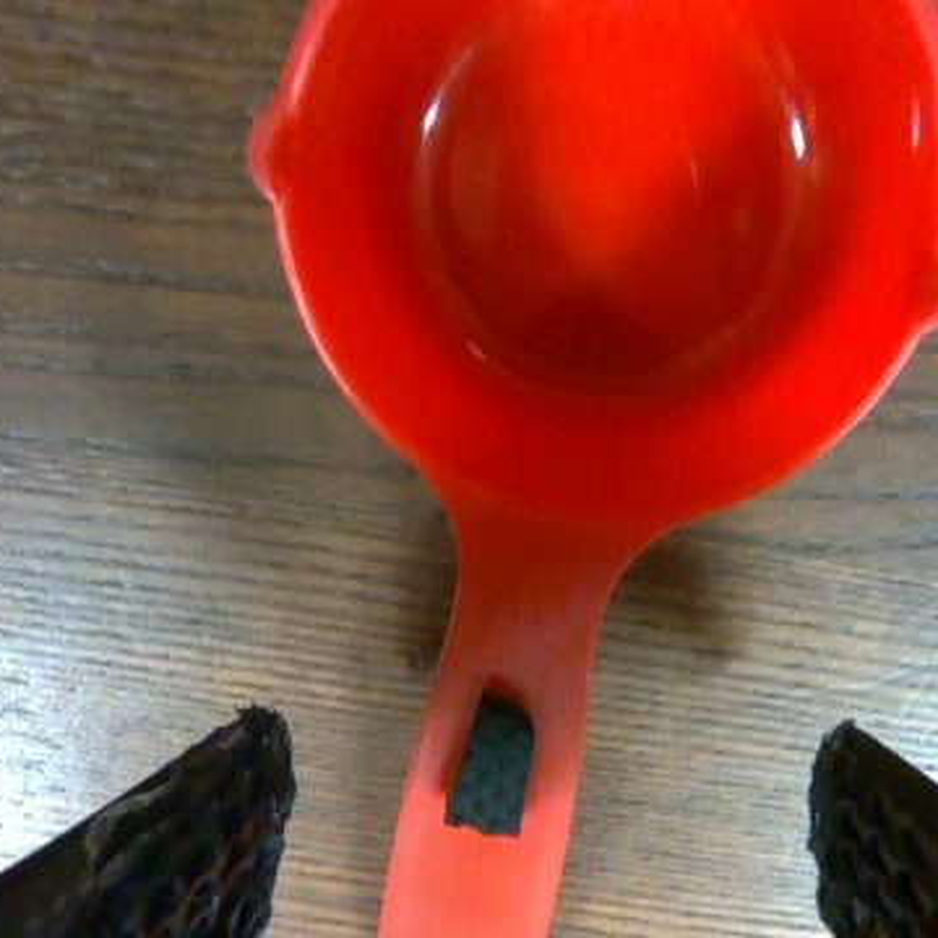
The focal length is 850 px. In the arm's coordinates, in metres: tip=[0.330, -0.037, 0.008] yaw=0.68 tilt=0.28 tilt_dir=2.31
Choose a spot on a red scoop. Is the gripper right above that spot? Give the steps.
Red scoop: pixel (605, 235)
Going straight down, the gripper lands at: (559, 769)
Gap right in the image ≈ 0.005 m
Gap up in the image ≈ 0.060 m
Image right, in the arm's axes = (cos(yaw), sin(yaw)) = (cos(0.68), sin(0.68)) = (0.778, 0.629)
Image up, in the arm's axes = (-sin(yaw), cos(yaw)) = (-0.629, 0.778)
Move = gap right × image right + gap up × image up = 0.005 × (0.778, 0.629) + 0.060 × (-0.629, 0.778) = (-0.034, 0.050) m
New position = tip + move = (0.330, -0.037) + (-0.034, 0.050) = (0.296, 0.013) m
Length of the move = √((-0.034)² + 0.050²) = 0.060 m
Lined up (within 0.02 m)? 0.060 ≥ 0.02, so no
